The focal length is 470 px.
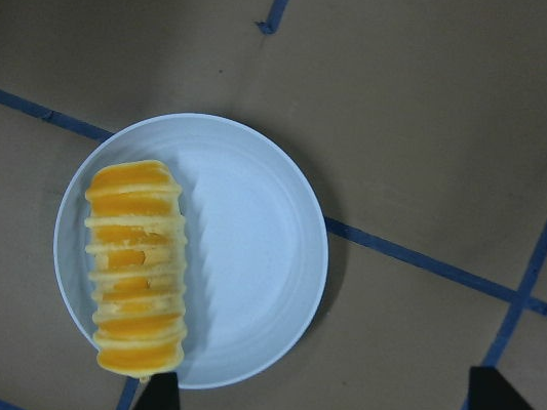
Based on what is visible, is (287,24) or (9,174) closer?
(287,24)

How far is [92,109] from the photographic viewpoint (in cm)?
36.6

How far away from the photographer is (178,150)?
0.352 meters

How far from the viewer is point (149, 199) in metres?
0.323

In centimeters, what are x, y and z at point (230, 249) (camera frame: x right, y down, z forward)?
(-3.2, 3.4, 35.8)

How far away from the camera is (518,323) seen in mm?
339

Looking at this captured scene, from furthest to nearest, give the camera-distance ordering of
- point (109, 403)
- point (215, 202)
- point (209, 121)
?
point (109, 403), point (215, 202), point (209, 121)

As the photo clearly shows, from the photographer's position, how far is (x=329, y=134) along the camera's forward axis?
0.347 m

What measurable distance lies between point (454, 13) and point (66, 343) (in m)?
0.385

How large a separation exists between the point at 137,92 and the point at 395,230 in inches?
8.62

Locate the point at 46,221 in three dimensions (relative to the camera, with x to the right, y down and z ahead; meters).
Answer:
(-0.177, 0.013, 0.377)

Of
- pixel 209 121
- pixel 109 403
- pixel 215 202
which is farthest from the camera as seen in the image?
pixel 109 403

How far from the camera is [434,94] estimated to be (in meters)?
0.336

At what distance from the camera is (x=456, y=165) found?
337 mm

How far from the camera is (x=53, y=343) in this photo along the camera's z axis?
1.257 ft

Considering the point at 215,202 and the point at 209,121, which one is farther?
the point at 215,202

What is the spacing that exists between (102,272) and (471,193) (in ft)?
0.864

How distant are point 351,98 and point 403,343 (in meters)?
0.186

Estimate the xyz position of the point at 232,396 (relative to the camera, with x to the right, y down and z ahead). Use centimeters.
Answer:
(-3.2, 14.9, 37.0)

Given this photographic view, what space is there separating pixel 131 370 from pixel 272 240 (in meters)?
0.130

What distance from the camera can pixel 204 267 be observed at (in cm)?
36.1

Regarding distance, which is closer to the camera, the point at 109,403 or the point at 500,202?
the point at 500,202

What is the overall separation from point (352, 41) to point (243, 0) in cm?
8.5
